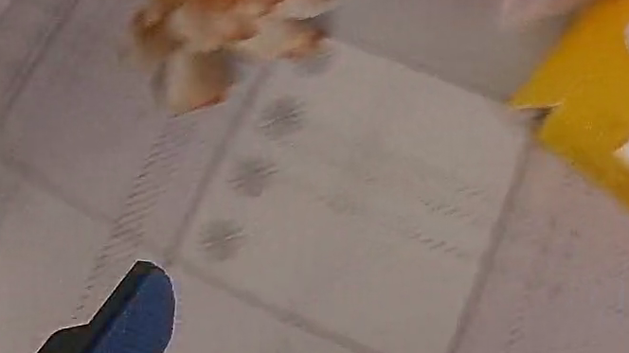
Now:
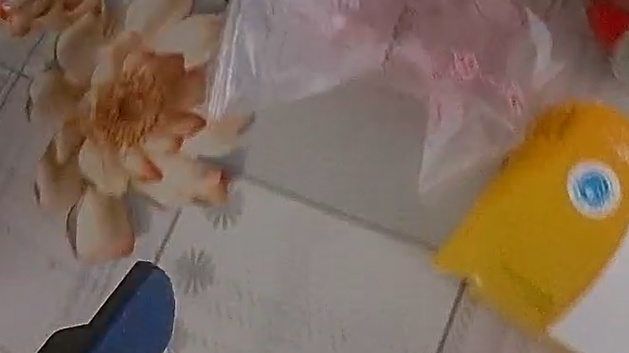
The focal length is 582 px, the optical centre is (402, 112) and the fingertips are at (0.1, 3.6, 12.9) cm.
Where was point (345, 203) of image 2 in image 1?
[423, 60]
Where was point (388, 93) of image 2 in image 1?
out of view
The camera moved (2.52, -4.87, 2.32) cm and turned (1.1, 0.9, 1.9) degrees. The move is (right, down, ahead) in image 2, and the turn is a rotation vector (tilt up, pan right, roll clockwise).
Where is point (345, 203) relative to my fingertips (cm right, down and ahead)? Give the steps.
Match in image 1: (423, 60)
Lens distortion: small
With the camera's turn undone = (423, 60) rotated by (-1.1, -0.9, -1.9) degrees = (412, 71)
Disparity in y = 71 - 203 = -132 px
Pixels from centre = 71 - 112 = -41 px
Depth = (focal length × move down - pixels from centre × move ahead) / disparity = (582 × (-4.87) - (-41) × 2.32) / (-132) = (-2834.34 - (-95.12)) / (-132) = -2739.22 / (-132) = 20.8 cm
Right of the camera = (x - centre x) × depth / focal length = (345 - 402) × 20.8 / 582 = -2.0 cm
Down from the camera = (y - centre y) × depth / focal length = (203 - 112) × 20.8 / 582 = 3.3 cm
Offset = (right, down, depth) - fingertips = (-2.0, 3.3, 20.8) - (0.1, 3.6, 12.9) = (-2.1, -0.3, 7.9) cm
Between the fingers? no
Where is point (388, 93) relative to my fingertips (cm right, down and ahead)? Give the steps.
Match in image 1: out of view, so can't triangulate
Estimated depth ≈ 22.3 cm
Right of the camera = (x - centre x) × depth / focal length = (388 - 402) × 22.3 / 582 = -0.5 cm
Down from the camera = (y - centre y) × depth / focal length = (93 - 112) × 22.3 / 582 = -0.7 cm
Offset = (right, down, depth) - fingertips = (-0.5, -0.7, 22.3) - (0.1, 3.6, 12.9) = (-0.6, -4.3, 9.4) cm
Between the fingers? no
